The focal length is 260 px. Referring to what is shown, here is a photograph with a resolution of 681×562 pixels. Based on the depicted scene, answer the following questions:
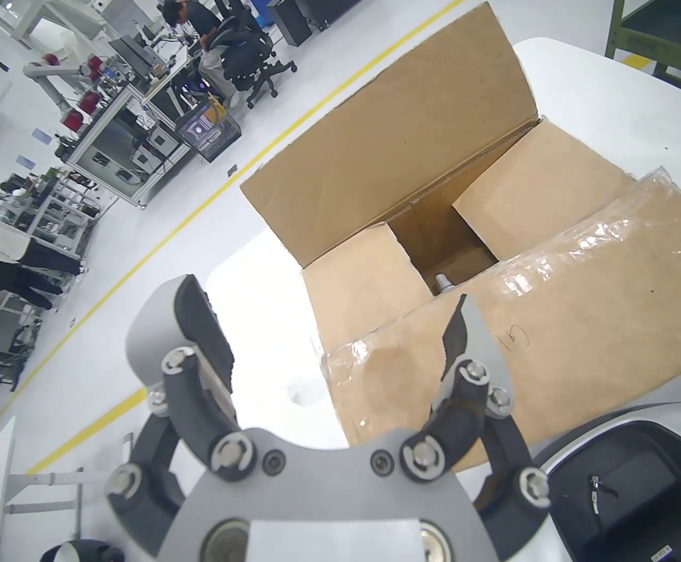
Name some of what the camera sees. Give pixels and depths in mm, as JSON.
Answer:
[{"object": "handwritten black number", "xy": [512, 337], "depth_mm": 187}, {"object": "brown cardboard box", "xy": [373, 160], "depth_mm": 285}]

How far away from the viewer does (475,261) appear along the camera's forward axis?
1.255ft

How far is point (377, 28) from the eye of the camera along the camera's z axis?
2.123m

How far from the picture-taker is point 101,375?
205.2cm

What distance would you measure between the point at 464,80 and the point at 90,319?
3694 mm

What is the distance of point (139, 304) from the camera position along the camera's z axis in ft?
7.192

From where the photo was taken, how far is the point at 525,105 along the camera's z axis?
24.9 centimetres

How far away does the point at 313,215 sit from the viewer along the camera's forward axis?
1.011 ft

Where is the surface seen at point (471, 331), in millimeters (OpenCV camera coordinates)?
(55, 19, 98)

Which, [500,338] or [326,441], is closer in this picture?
[500,338]

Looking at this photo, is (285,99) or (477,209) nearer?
(477,209)

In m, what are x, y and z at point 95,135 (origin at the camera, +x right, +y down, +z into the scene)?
(-2.481, -1.542, 2.468)

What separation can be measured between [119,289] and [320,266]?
3099 millimetres

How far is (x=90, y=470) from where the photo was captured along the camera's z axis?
164.2 centimetres

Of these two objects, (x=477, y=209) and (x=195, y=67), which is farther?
(x=195, y=67)

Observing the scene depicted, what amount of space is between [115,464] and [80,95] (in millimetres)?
4008

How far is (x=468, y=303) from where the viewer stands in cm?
11.1

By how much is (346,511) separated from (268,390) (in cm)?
45.9
